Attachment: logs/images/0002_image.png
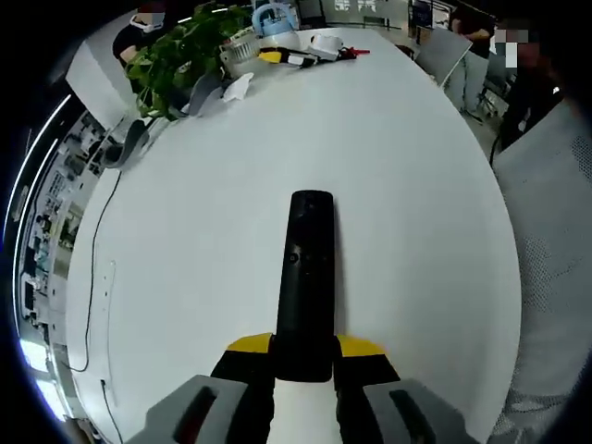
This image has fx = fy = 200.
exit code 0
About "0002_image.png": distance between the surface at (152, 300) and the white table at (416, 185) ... 32.1 centimeters
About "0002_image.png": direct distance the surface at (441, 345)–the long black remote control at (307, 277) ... 12.6 centimeters
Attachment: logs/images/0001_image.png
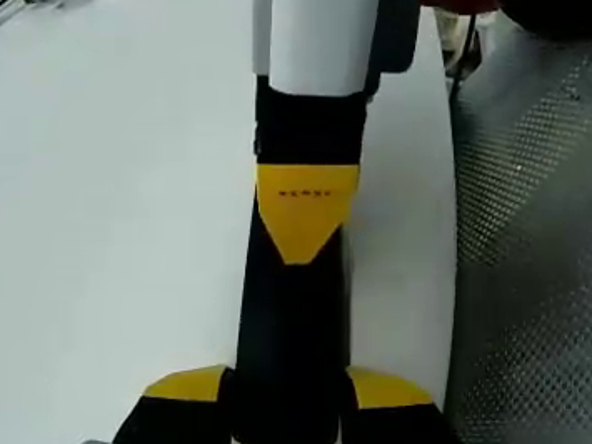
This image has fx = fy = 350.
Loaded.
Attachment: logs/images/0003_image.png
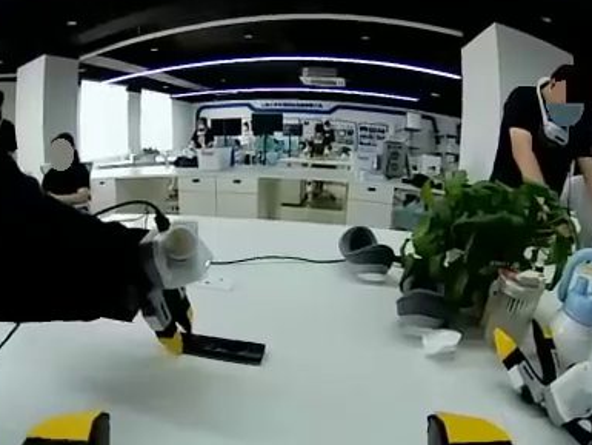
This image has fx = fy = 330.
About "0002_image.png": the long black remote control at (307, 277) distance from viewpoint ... 12.2 centimeters
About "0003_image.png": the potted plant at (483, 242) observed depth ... 50.7 centimeters
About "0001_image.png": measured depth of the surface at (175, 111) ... 19.9 centimeters
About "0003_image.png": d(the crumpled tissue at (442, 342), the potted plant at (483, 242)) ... 19.2 centimeters
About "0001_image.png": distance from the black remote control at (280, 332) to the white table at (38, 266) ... 12.4 centimeters
